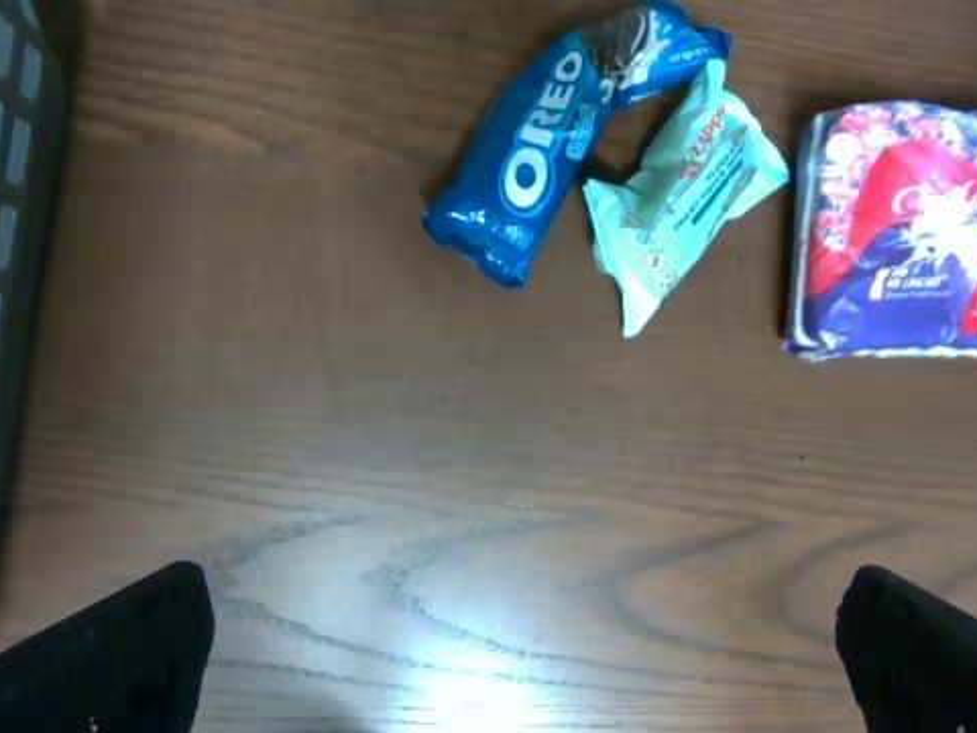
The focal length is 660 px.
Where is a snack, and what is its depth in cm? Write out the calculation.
Location: (713, 170)
Opposite edges: (601, 268), (752, 114)
Size in pixels = √((752 − 601)² + (268 − 114)²) = 216 px
Real size ≈ 10.4 cm
Distance = focal length × real size / size in pixels = 660 × 10.4 / 216 = 31.8 cm
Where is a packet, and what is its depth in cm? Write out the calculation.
Location: (912, 286)
Opposite edges: (927, 104), (927, 355)
Size in pixels = 355 − 104 = 251 px
Real size ≈ 12.1 cm
Distance = focal length × real size / size in pixels = 660 × 12.1 / 251 = 31.8 cm
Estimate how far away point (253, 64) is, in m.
0.330
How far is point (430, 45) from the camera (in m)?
0.341
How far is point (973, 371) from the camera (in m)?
0.383
